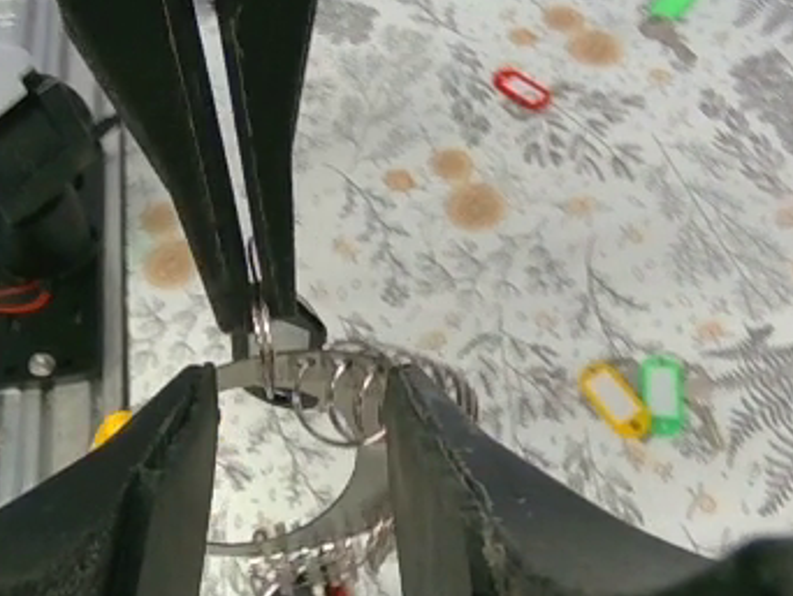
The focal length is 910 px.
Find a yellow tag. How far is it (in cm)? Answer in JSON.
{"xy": [610, 395], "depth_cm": 50.9}
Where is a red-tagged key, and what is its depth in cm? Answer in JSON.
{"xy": [513, 82], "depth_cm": 66.4}
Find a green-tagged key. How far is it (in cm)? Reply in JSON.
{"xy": [661, 374], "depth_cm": 51.3}
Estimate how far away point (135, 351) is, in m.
0.56
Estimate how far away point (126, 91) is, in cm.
14.0
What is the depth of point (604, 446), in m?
0.49
